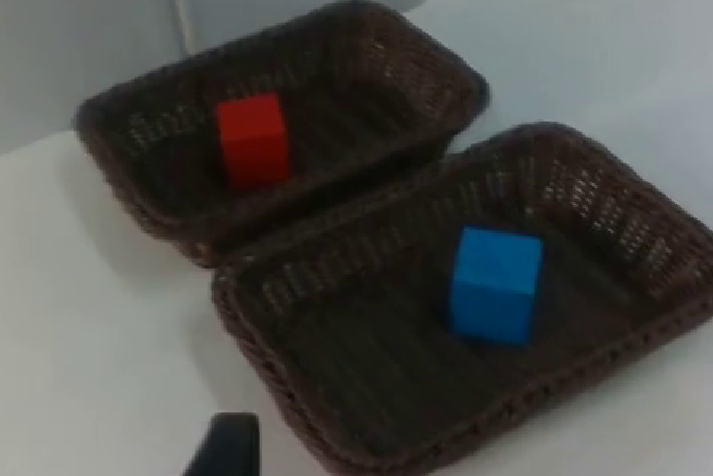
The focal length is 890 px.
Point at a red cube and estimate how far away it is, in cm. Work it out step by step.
Location: (251, 139)
Edge pixels: (221, 147), (285, 136)
Size in the image = sqrt((285 - 221)^2 + (147 - 136)^2) = 65 px
True size: about 4.9 cm
Depth = focal length * true size / size in the image = 890 * 4.9 / 65 = 67.1 cm
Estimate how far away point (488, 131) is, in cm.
75.1
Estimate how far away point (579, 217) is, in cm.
63.6
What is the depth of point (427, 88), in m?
0.728
